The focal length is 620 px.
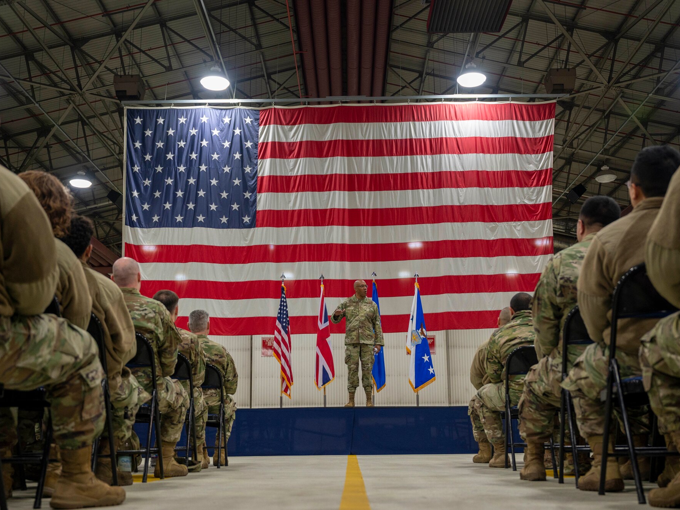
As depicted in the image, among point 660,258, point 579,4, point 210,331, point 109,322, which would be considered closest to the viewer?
point 660,258

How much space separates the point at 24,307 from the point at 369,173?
7.78 m

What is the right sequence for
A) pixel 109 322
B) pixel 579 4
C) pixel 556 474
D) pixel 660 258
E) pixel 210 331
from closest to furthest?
1. pixel 660 258
2. pixel 109 322
3. pixel 556 474
4. pixel 210 331
5. pixel 579 4

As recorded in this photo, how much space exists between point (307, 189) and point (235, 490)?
6900mm

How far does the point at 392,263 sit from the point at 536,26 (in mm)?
5881

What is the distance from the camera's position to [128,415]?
282cm

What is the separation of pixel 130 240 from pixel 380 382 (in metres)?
4.11

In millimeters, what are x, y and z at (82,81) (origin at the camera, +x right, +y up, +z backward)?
(-5149, 3466, -12588)

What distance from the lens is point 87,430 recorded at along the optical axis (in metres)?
1.96

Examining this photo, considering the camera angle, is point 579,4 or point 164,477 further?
point 579,4

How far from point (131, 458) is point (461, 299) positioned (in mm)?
5730

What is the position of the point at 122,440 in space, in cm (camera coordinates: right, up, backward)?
(-101, -86, -292)

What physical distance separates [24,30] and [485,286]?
28.4ft

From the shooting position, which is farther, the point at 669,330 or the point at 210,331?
the point at 210,331

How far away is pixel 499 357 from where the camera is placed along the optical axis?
166 inches

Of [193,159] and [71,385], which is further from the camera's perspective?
[193,159]

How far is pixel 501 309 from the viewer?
8.78 m

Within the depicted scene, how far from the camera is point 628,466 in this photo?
111 inches

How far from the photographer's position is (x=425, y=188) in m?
9.17

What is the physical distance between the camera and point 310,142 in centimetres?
933

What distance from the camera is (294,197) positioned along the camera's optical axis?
30.0 feet

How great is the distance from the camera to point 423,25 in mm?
11920

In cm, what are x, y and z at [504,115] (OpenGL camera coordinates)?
(248, 211, -935)
